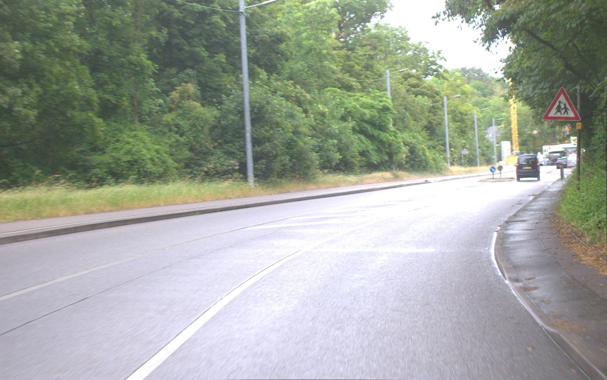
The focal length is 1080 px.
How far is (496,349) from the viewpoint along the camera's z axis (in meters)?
9.38

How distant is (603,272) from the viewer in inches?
562

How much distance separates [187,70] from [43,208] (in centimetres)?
2236

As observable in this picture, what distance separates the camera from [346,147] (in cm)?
6750

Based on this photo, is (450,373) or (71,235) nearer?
(450,373)

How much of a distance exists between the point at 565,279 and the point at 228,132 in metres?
36.5

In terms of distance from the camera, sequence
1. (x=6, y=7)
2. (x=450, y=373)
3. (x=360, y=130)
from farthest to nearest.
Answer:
(x=360, y=130), (x=6, y=7), (x=450, y=373)

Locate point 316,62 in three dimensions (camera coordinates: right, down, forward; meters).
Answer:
(0.94, -7.84, 69.40)

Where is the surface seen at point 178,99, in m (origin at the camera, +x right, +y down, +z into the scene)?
(-5.58, -3.90, 48.96)

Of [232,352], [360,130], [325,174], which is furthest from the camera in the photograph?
[360,130]

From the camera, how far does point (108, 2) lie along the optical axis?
1774 inches

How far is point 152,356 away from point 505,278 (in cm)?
748

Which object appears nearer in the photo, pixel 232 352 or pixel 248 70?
pixel 232 352

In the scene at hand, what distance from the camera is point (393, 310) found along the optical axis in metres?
12.0

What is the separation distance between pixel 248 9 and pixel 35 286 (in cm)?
4211

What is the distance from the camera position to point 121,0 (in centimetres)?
4532

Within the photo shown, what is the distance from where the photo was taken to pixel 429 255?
61.1 ft

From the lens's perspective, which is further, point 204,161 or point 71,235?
point 204,161

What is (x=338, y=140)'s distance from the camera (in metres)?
67.4

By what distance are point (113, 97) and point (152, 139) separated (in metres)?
2.47

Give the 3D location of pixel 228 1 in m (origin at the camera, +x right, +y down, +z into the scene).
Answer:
(-3.46, -8.70, 51.56)

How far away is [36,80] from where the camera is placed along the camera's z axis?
37.8 metres

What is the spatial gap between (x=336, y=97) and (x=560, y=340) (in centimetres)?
6795
